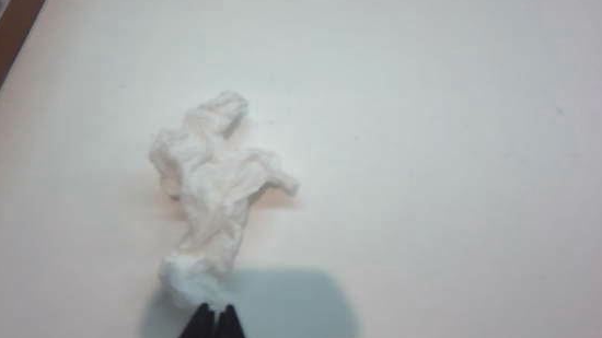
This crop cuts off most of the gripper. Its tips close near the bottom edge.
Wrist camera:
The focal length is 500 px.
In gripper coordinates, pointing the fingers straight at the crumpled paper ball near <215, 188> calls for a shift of 1.4 centimetres to the left and 4.5 centimetres down.
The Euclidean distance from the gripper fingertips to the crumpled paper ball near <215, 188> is 11.0 centimetres.
